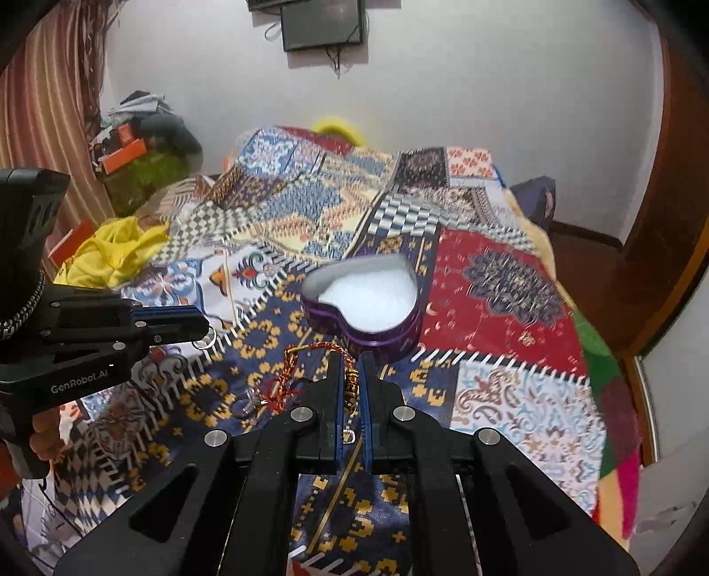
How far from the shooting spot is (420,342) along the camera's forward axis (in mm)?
204

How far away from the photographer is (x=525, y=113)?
0.95 meters

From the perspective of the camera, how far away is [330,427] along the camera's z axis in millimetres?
73

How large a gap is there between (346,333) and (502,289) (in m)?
0.16

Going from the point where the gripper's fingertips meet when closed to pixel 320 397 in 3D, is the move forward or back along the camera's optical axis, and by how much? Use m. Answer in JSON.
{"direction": "back", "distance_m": 0.042}

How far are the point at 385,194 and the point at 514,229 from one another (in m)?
0.23

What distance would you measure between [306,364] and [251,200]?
442 mm

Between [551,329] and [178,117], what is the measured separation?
1.99 metres

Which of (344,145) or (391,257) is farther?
(344,145)

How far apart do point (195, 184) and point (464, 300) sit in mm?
1111

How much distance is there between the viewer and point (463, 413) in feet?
0.49

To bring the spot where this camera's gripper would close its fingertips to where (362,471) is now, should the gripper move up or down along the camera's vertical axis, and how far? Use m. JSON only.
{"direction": "down", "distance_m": 0.068}

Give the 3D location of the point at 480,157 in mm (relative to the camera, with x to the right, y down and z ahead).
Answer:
(371, -372, 620)

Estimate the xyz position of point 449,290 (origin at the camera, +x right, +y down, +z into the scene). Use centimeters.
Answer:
(9.7, -0.2, 24.2)

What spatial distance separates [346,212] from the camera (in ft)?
1.18

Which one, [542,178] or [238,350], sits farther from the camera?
[542,178]

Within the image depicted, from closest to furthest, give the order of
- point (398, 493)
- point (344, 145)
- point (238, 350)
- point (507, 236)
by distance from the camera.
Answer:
point (398, 493) → point (238, 350) → point (507, 236) → point (344, 145)

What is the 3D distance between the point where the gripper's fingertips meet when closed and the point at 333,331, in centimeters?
8.9

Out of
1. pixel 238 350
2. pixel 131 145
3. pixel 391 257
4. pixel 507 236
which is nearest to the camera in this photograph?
pixel 238 350

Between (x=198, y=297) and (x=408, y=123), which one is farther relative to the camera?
(x=408, y=123)

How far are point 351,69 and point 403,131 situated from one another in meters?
0.43

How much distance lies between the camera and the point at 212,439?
0.06 meters

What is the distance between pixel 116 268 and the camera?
0.47 meters

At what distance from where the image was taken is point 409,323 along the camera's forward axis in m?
0.18

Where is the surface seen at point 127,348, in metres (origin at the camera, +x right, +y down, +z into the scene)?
(-0.108, 0.027, 0.102)

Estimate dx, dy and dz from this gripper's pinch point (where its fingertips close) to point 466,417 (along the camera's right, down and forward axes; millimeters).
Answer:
(75, 41, 17)

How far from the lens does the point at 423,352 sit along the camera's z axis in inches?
7.70
